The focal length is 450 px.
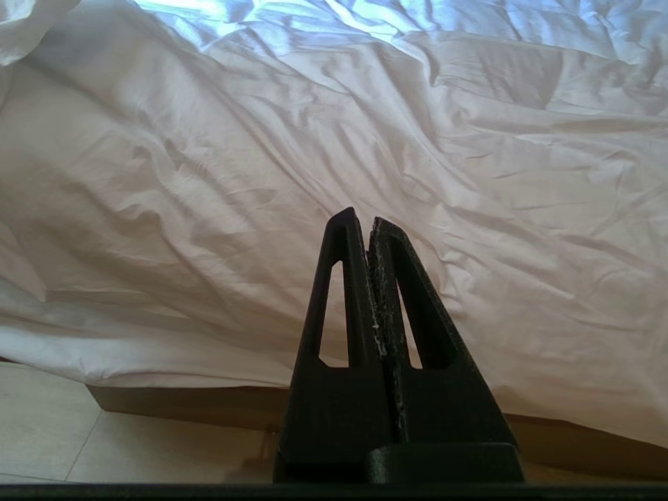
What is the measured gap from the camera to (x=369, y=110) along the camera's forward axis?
467 mm

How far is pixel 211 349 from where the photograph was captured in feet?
1.773

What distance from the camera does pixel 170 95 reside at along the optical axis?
0.430m

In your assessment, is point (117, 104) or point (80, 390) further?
point (80, 390)

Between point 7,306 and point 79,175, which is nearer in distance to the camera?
point 79,175

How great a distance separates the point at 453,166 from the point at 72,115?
36.0cm

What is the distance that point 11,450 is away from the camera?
79.7 cm

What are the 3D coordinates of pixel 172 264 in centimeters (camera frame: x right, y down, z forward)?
(-14.9, 1.3, 42.0)

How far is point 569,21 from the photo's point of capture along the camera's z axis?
0.787 metres

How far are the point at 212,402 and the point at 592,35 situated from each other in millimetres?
847

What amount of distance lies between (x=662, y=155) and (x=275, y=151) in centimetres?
35.9

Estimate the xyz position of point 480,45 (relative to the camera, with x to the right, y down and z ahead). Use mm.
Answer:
(194, -271, 604)

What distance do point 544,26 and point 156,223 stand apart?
0.709 metres

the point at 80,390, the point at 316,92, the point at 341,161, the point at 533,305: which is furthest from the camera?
the point at 80,390

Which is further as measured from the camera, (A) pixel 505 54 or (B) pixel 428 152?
(A) pixel 505 54

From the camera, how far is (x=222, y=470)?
2.522ft

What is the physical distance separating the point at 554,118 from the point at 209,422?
72.1 centimetres

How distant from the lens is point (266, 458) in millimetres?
789

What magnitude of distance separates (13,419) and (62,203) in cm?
64.8

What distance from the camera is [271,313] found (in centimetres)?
40.8

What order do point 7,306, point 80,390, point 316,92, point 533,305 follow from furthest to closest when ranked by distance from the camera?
point 80,390 > point 7,306 > point 316,92 > point 533,305

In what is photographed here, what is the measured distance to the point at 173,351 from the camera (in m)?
0.551

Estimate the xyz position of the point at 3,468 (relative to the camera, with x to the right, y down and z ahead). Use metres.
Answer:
(-0.569, 0.376, 0.779)
